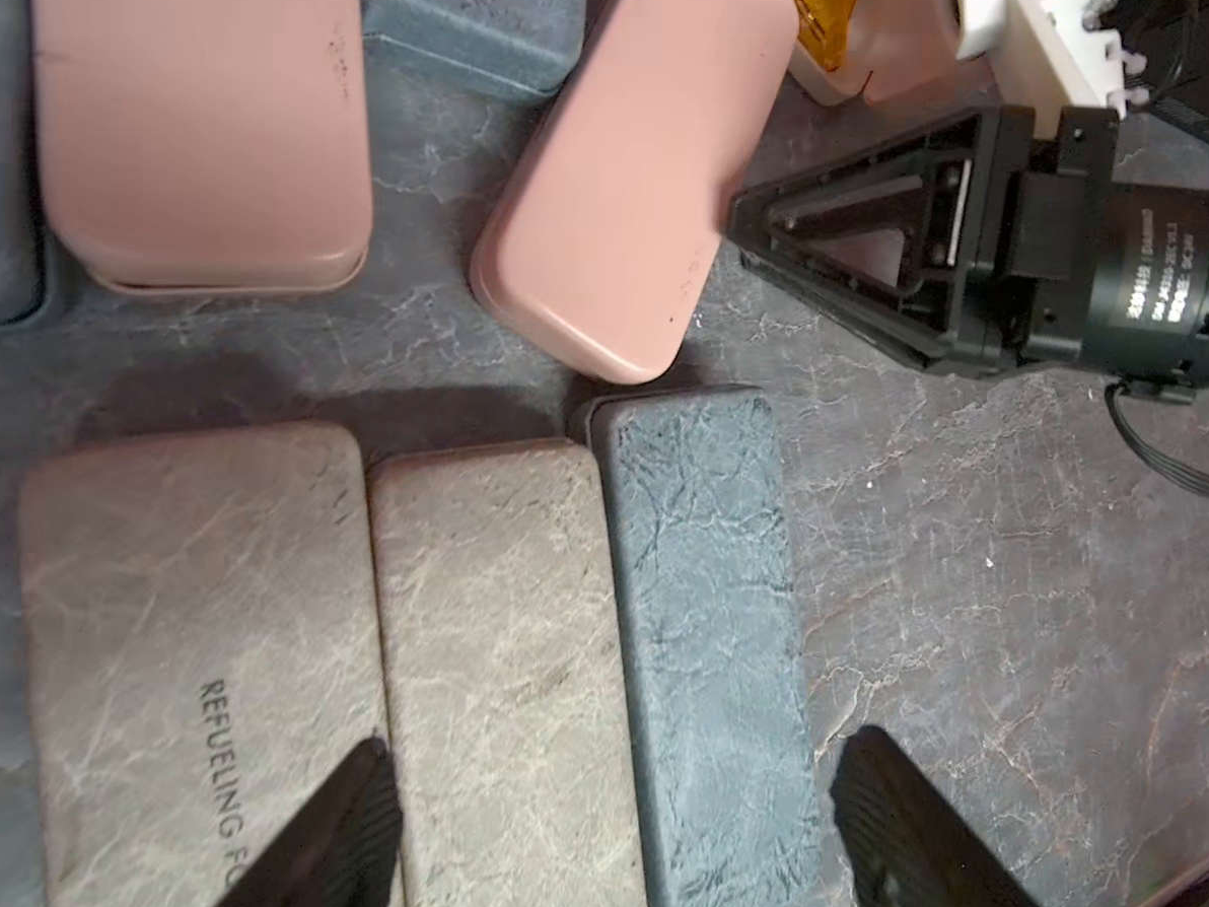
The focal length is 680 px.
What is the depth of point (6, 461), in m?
0.16
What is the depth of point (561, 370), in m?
0.23
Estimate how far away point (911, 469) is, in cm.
32.5
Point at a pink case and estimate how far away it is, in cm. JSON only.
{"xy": [599, 240], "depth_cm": 21.1}
